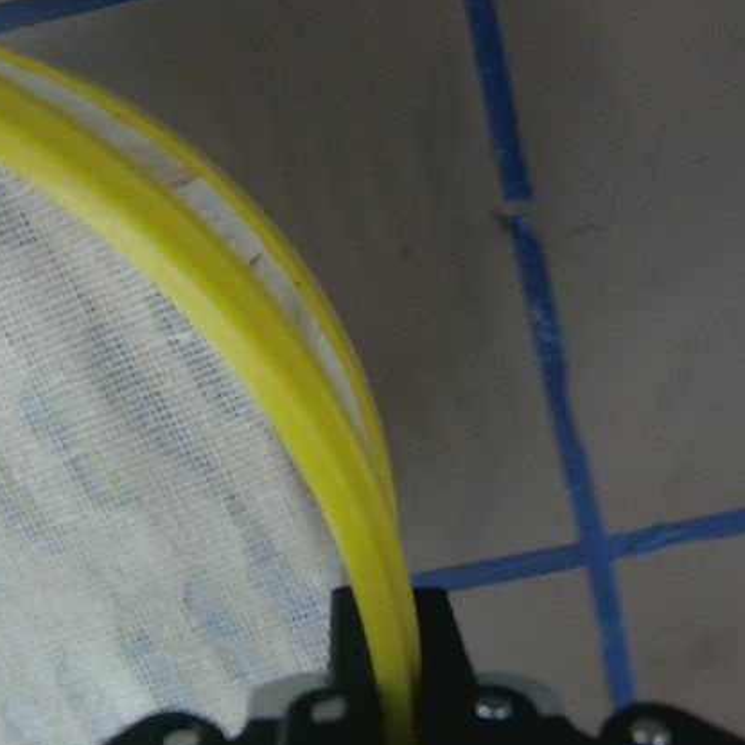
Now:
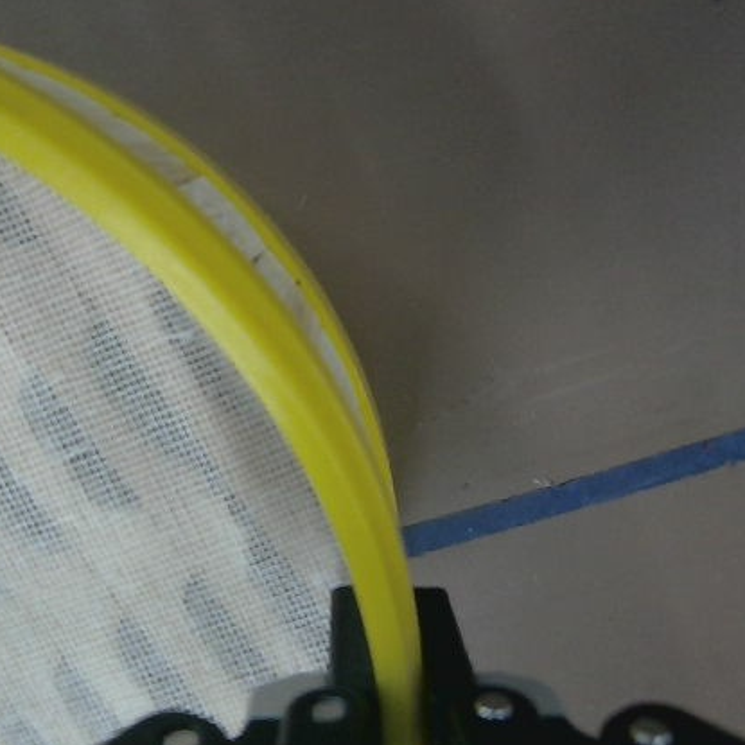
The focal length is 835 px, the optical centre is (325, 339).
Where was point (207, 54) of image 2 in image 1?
hidden
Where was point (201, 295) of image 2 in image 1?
moved
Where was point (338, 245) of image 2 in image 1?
hidden
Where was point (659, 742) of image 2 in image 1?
on the gripper
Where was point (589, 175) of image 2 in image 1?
hidden
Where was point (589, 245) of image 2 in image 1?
hidden
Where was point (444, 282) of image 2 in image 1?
hidden
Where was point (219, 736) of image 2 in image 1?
on the gripper
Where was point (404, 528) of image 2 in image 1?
hidden
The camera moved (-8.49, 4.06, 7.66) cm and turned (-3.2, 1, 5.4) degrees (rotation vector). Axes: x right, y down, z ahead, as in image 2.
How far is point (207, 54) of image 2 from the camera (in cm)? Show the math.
Match in image 1: hidden, so can't triangulate
Estimated depth ≈ 22.7 cm
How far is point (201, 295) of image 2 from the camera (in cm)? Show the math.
Match in image 1: it moved, so can't triangulate
Estimated depth ≈ 11.0 cm
